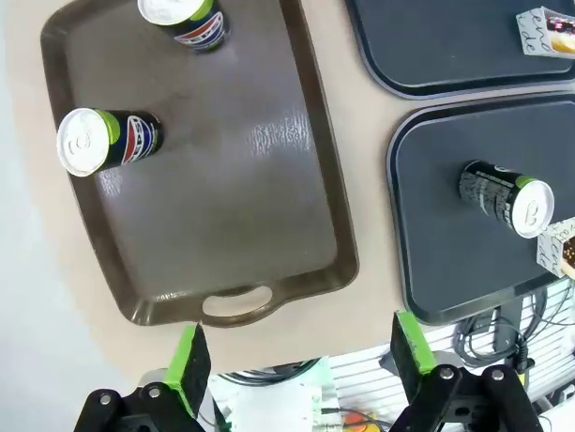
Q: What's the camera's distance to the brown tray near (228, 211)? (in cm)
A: 35.8 cm, roughly.
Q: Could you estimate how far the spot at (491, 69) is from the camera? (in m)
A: Maybe 0.314 m.
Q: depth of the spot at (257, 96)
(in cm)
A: It's about 32.4 cm away.
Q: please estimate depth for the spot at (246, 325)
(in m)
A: Depth: 0.365 m.
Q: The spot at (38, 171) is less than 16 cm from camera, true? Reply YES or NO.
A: NO.
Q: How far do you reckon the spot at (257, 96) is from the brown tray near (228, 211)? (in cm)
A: I get 12.5 cm.
